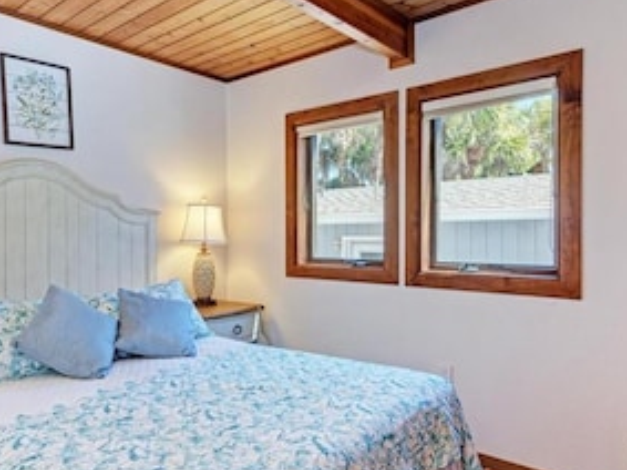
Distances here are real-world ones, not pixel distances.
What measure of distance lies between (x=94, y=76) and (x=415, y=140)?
194cm

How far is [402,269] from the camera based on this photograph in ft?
10.5

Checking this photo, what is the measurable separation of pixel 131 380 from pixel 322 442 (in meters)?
0.92

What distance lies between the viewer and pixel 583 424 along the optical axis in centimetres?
266

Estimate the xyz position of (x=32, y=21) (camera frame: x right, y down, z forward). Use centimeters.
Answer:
(-155, -117, 275)

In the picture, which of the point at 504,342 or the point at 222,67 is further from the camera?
the point at 222,67

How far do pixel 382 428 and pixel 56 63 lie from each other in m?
2.58

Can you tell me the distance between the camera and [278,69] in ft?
12.3

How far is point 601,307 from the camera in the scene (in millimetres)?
2608

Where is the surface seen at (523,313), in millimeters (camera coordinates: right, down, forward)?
(1014, 387, 2806)

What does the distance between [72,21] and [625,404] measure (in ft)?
11.0

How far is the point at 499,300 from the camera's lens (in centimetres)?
288

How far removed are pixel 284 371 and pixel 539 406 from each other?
137 centimetres

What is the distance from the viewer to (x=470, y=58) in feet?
9.61

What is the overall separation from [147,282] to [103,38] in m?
1.51

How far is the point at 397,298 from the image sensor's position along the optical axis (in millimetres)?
3217

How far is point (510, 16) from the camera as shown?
280cm

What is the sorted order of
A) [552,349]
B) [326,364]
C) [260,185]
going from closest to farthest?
1. [326,364]
2. [552,349]
3. [260,185]

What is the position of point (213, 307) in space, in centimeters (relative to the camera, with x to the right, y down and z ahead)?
(-69, 48, 353)

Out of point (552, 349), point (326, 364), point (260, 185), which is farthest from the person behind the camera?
point (260, 185)

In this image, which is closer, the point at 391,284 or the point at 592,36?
the point at 592,36

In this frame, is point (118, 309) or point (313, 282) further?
point (313, 282)

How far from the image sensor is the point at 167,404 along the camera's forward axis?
5.85ft
